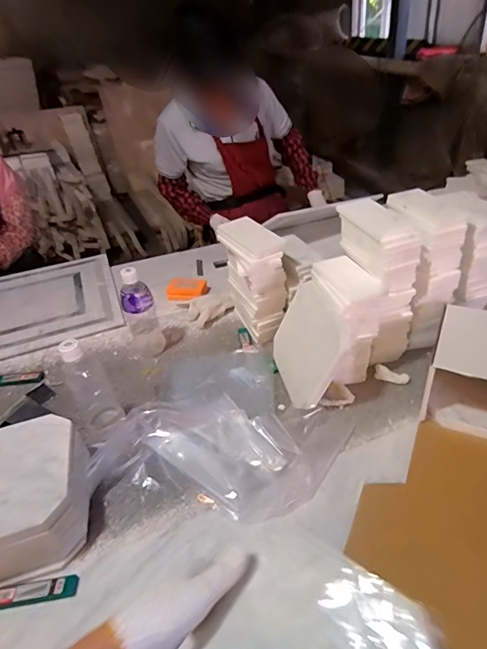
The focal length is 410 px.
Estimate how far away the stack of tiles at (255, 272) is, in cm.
92.9
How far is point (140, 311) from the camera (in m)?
0.85
